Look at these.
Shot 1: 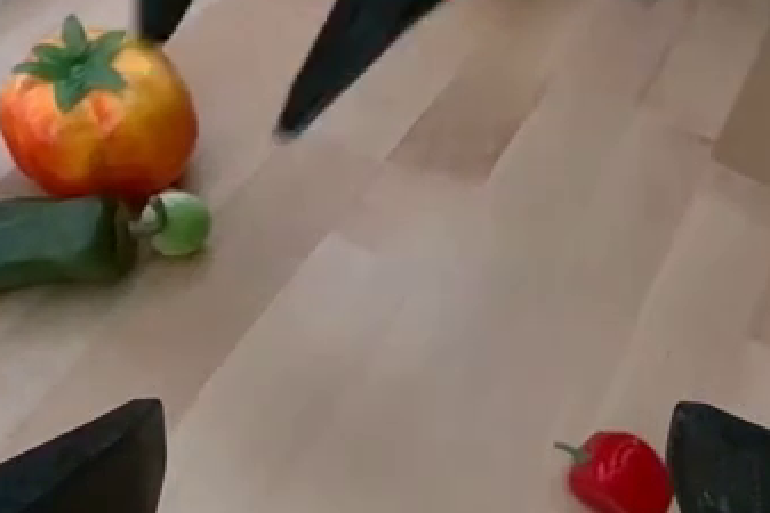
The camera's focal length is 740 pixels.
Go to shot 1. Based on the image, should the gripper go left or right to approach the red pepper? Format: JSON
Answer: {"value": "right"}
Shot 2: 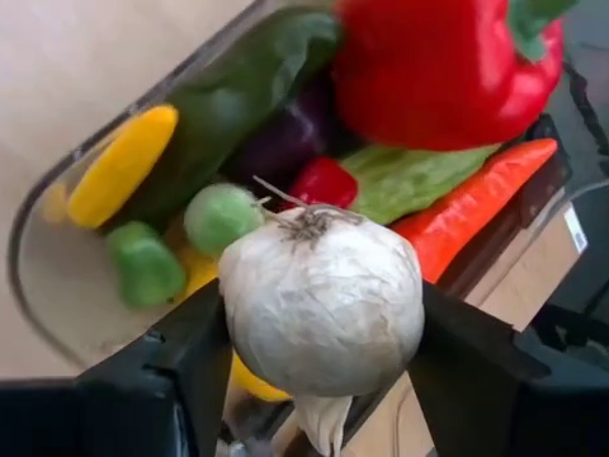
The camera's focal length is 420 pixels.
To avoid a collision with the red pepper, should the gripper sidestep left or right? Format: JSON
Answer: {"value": "left"}
